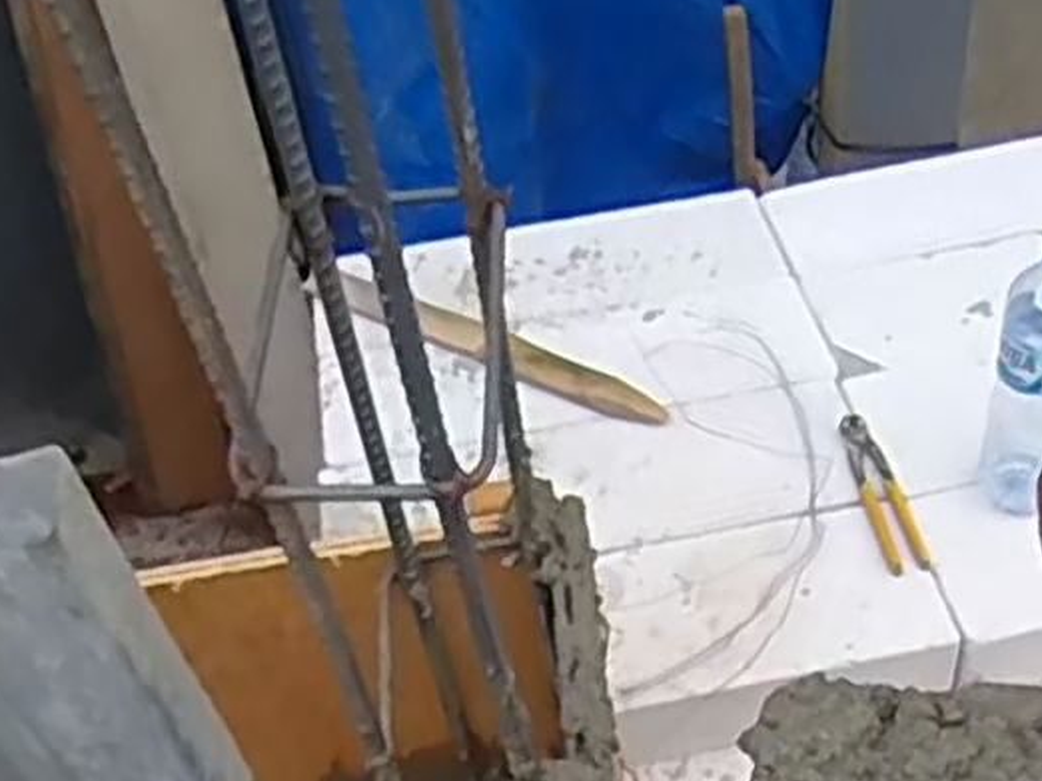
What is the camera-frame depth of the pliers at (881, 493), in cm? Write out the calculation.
Edges: (851, 412), (914, 565)
Physical span across the view ≈ 17.4 cm
Span in pixels = √((914 - 851)² + (565 - 412)²) = 165 px
Focal length ≈ 1300 px
Distance from the camera = focal length × physical span / span in pixels = 1300 × 17.4 / 165 = 137.1 cm
